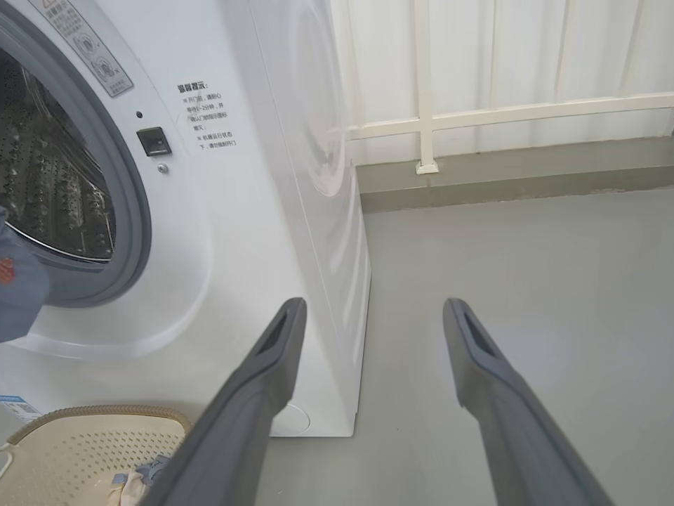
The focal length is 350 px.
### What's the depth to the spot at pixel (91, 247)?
The spot at pixel (91, 247) sits about 62.4 centimeters away.

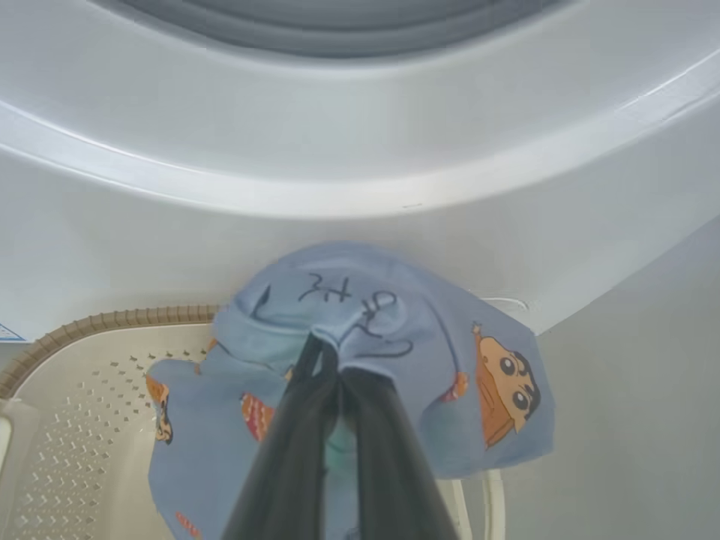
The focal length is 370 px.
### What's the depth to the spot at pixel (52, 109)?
The spot at pixel (52, 109) sits about 15.4 centimeters away.

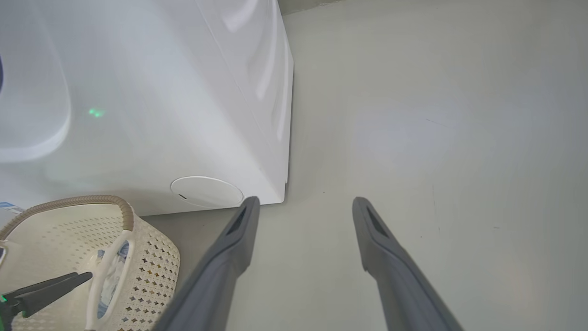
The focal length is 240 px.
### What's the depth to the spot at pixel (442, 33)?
The spot at pixel (442, 33) sits about 54.1 centimeters away.

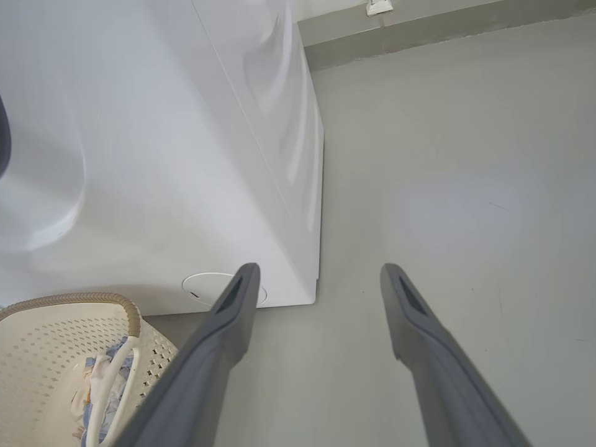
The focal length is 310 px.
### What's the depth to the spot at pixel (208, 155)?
The spot at pixel (208, 155) sits about 21.6 centimeters away.

